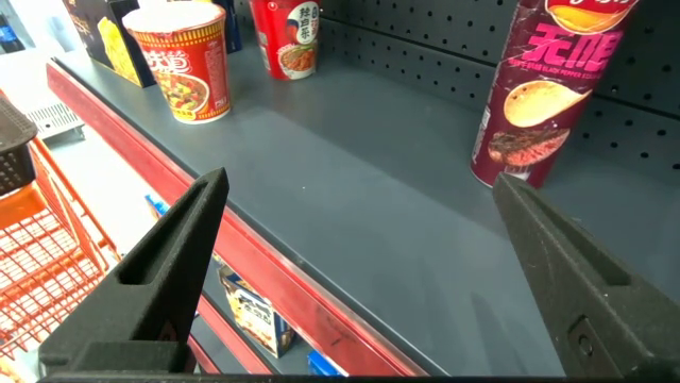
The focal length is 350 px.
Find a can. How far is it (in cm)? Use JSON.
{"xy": [284, 17], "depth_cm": 40.3}
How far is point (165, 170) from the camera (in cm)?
33.5
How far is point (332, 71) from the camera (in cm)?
48.6
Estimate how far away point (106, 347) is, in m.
0.061
